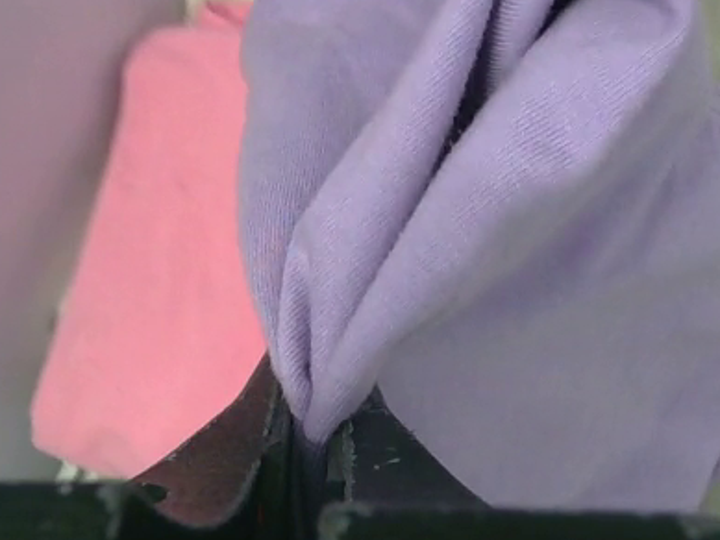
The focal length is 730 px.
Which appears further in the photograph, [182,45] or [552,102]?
[182,45]

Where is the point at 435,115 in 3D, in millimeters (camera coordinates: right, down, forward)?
(12, -24, 111)

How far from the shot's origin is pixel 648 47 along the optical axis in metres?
0.112

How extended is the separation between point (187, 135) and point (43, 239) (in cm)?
9.0

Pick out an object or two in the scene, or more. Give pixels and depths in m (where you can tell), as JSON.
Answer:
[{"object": "lavender-purple t-shirt", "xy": [563, 237]}, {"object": "pink t-shirt", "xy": [165, 272], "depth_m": 0.321}]

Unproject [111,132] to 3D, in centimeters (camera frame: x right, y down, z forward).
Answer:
(-12.2, -6.8, 35.6)

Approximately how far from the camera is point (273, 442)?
0.093 metres

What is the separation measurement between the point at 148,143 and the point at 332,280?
0.250m

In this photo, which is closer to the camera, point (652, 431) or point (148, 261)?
point (652, 431)

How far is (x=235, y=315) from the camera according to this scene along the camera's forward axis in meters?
0.306

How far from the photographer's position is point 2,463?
15.21 inches

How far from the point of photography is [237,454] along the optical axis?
3.49 inches

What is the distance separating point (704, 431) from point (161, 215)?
239 mm

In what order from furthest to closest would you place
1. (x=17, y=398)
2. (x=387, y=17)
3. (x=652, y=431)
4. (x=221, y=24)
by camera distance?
(x=17, y=398) > (x=221, y=24) > (x=652, y=431) > (x=387, y=17)

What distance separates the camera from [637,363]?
231mm

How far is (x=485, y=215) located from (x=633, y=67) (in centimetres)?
3.3

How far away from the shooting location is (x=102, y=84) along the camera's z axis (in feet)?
1.111

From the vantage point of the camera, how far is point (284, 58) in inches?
6.25
